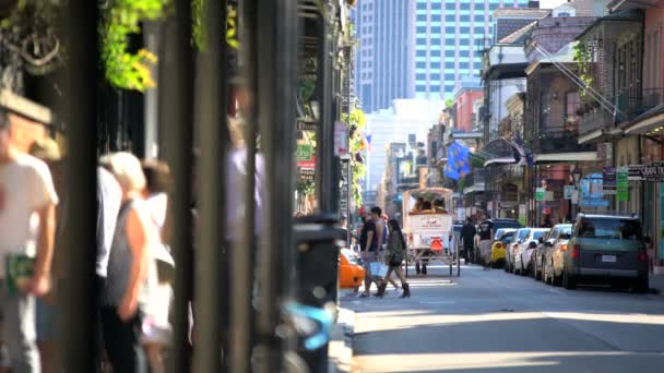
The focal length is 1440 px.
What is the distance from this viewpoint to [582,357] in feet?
47.2

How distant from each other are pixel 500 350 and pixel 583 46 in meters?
45.8

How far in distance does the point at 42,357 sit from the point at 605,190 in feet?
141

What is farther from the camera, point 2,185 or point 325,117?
point 325,117

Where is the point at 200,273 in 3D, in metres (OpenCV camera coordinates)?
(-0.38, 0.25, 4.20)

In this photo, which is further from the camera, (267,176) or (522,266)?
(522,266)

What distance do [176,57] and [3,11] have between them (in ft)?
4.06

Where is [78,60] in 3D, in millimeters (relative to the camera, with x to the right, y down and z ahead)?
(-483, -240, 2736)

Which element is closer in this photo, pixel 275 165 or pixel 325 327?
pixel 275 165

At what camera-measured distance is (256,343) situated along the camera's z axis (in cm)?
443

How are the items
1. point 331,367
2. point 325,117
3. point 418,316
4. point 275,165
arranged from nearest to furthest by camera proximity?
point 275,165
point 325,117
point 331,367
point 418,316

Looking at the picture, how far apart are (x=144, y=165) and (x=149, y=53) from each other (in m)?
0.64

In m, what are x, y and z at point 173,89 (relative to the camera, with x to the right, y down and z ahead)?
(-0.44, -0.27, 3.95)

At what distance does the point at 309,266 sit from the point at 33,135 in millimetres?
4305

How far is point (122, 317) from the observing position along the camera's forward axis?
569 centimetres

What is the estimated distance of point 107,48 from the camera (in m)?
3.96

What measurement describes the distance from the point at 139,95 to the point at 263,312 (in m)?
0.87

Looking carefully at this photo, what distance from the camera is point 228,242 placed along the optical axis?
438 centimetres

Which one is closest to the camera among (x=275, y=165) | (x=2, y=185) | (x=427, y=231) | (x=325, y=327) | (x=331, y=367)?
(x=2, y=185)

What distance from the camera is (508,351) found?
15.1 metres

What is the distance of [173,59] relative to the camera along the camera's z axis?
3.92 metres

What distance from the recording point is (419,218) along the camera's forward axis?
40.2m

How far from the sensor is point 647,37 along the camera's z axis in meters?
50.8
